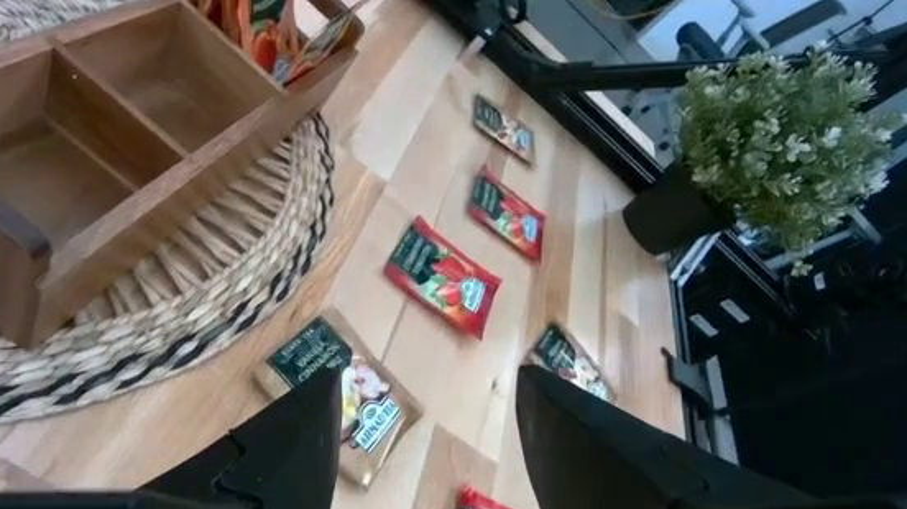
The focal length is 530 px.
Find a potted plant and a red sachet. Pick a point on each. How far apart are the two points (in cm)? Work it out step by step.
Potted plant: pixel (778, 166), depth ≈ 44.5 cm
Red sachet: pixel (431, 270), depth ≈ 34.9 cm
Offset across the image ≈ 31.6 cm
Depth offset = 44.5 - 34.9 = 9.6 cm
Straight-line distance = √(offset across the image² + depth offset²) = √(31.6² + 9.6²) = 33.0 cm
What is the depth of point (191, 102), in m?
0.286
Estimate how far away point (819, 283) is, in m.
0.685
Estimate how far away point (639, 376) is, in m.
0.441
